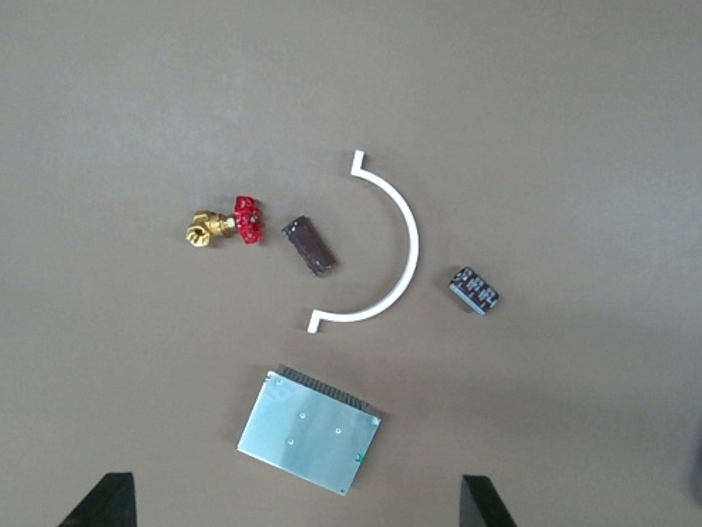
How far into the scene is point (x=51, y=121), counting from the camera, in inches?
Around 24 inches.

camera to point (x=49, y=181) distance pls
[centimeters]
Around 61 centimeters.

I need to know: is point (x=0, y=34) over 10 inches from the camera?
Yep.

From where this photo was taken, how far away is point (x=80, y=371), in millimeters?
Around 625 millimeters.

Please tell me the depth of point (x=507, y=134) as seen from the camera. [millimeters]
Around 589 millimeters.

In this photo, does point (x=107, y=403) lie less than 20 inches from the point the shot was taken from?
Nope.

